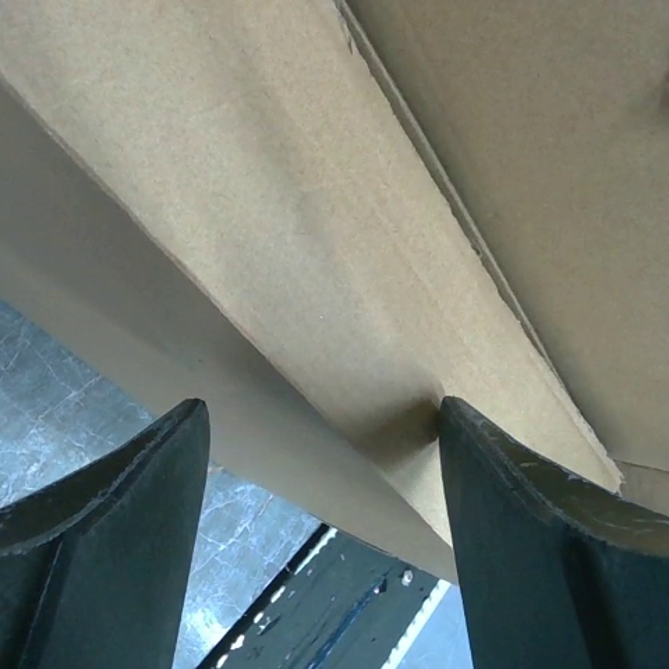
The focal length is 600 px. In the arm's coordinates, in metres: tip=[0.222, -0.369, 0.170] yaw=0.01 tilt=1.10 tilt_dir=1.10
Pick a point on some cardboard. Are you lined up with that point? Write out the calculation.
Cardboard: at (152, 159)
Where the gripper would land if it went straight down: (320, 411)
Gap right in the picture ≈ -0.054 m
Gap up in the picture ≈ 0.048 m
Picture right, in the arm's axes = (cos(yaw), sin(yaw)) = (cos(0.01), sin(0.01)) = (1.000, 0.010)
Picture up, in the arm's axes = (-sin(yaw), cos(yaw)) = (-0.010, 1.000)
Move = gap right * picture right + gap up * picture up = -0.054 * (1.000, 0.010) + 0.048 * (-0.010, 1.000) = (-0.054, 0.047) m
New position = tip + move = (0.222, -0.369) + (-0.054, 0.047) = (0.168, -0.322) m
Length of the move = sqrt((-0.054)^2 + 0.047^2) = 0.072 m
Lined up (within 0.02 m)? 0.072 >= 0.02, so no
